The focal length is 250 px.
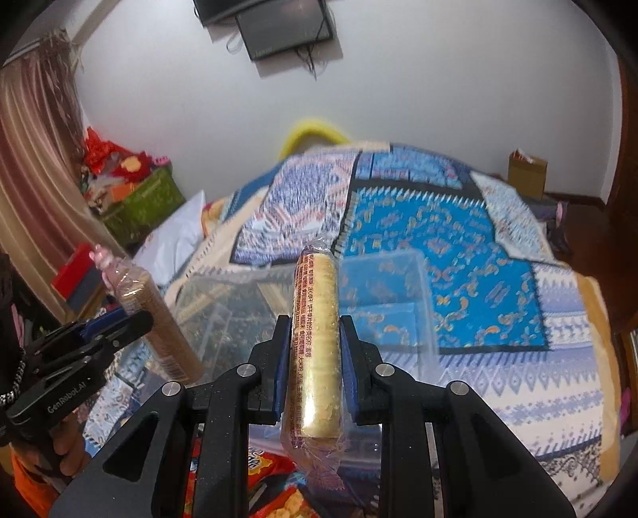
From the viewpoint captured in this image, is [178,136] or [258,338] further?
[178,136]

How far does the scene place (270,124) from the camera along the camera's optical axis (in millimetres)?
1129

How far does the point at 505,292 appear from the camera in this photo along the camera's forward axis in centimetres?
20.5

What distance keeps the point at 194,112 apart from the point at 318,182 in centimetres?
121.6

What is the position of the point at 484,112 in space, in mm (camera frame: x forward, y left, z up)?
(816, -849, 749)

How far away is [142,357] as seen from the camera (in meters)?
0.340

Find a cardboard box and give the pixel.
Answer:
(526, 171)

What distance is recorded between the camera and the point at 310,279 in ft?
0.409

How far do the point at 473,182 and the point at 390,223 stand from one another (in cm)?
20.7

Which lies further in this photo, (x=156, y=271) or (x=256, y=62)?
(x=256, y=62)

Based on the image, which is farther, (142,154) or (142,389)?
(142,154)

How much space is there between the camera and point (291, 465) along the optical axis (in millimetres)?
149

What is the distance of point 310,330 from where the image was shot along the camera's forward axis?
0.341 feet

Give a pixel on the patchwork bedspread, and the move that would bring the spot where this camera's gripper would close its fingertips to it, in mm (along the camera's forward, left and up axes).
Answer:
(459, 239), offset (146, -187, 68)

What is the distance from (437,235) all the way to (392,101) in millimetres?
992

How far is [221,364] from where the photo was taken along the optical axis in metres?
0.264

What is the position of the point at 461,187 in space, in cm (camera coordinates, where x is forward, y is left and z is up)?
(35.0, -25.5, 13.2)

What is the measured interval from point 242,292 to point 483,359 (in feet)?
0.999

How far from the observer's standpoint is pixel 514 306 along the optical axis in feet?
0.631
